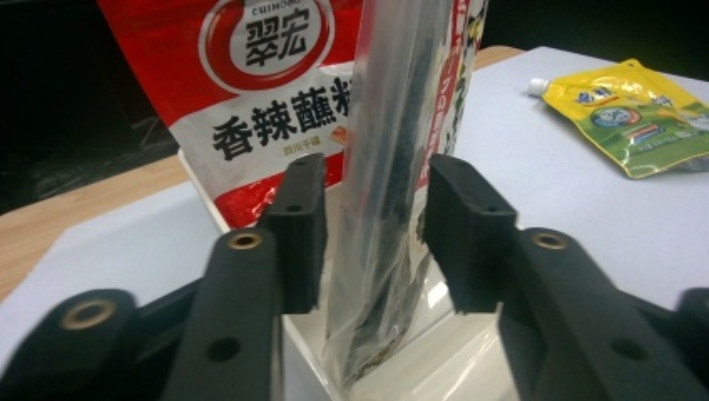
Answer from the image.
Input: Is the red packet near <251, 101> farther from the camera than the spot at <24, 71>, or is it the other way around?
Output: The spot at <24, 71>.
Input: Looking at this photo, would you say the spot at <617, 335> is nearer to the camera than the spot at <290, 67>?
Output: Yes.
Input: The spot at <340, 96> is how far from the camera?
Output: 0.248 m.
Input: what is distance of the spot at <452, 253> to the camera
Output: 0.092 m.
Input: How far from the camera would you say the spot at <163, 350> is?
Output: 0.063 m.
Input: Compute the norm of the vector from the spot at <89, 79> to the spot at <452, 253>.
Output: 1.900 m.
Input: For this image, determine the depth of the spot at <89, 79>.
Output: 1.516 m.
